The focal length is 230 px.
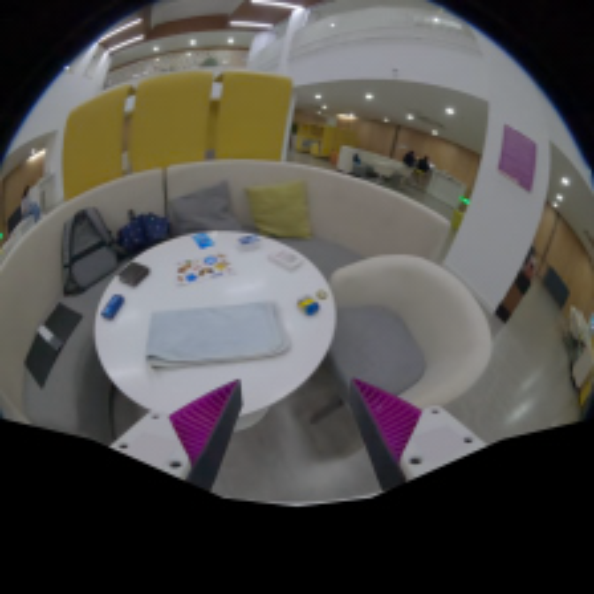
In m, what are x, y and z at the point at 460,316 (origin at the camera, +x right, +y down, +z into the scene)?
(0.673, 0.086, 0.784)

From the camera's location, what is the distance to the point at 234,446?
3.077 ft

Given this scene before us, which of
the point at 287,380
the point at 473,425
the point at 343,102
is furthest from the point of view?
the point at 343,102

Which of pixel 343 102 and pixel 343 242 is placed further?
pixel 343 102

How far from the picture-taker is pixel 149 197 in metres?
1.218

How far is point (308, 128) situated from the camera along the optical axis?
23.770 ft

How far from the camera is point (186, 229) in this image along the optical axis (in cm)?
132.5

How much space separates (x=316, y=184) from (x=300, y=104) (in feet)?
27.586

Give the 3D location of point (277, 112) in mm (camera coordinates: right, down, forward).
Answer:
(-157, -1419, 1367)

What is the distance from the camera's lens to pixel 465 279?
104.25 inches

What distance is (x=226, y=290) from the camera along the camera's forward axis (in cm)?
72.9

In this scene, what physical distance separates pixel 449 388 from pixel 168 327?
0.872 m

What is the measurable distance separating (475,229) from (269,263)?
297.1 centimetres

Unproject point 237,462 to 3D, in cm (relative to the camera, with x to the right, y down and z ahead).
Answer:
(-29.0, 80.6, 87.7)

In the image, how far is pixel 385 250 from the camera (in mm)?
1440

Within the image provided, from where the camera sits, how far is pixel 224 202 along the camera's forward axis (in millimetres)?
1406

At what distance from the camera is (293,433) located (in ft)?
3.433

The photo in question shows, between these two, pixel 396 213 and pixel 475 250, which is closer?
pixel 396 213

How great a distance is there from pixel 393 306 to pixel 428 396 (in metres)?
0.554

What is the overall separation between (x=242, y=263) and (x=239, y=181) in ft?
3.022

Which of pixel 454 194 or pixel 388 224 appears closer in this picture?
pixel 388 224

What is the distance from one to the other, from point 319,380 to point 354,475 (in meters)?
0.617

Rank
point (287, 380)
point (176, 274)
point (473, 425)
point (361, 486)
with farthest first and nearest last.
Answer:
point (473, 425) → point (361, 486) → point (176, 274) → point (287, 380)
